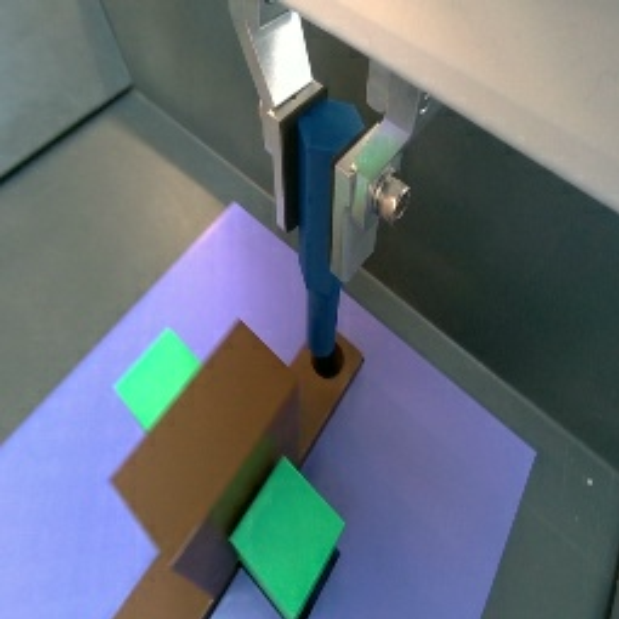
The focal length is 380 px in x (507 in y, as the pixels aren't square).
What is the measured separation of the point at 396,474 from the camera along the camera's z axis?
0.201 m

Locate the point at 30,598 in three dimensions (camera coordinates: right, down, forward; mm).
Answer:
(-129, 100, 171)

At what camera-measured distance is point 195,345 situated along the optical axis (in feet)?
0.753

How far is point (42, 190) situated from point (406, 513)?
1.259 ft

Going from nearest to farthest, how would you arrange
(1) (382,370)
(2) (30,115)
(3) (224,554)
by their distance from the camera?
(3) (224,554)
(1) (382,370)
(2) (30,115)

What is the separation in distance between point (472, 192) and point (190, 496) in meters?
0.223

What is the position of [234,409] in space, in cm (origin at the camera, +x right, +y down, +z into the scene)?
(-2.6, 2.6, 13.0)

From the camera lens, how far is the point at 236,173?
1.227 feet

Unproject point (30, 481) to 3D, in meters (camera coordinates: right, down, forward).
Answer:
(-0.145, 0.067, 0.192)

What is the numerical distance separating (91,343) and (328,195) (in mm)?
242

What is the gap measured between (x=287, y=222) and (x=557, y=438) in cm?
23.9

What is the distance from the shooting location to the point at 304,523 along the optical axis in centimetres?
13.8

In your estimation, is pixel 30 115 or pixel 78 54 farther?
pixel 78 54

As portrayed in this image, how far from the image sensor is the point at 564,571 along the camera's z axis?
232mm

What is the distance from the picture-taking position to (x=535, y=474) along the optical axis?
0.257 metres

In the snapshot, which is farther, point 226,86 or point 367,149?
point 226,86

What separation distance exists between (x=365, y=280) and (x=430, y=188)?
0.265 ft

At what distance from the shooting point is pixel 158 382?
160 millimetres

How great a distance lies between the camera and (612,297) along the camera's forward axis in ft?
0.736

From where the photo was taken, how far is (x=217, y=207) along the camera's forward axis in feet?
1.159

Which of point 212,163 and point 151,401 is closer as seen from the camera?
point 151,401

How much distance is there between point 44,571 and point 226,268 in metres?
0.156

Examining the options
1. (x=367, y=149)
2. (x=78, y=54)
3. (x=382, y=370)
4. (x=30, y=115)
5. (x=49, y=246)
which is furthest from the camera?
(x=78, y=54)
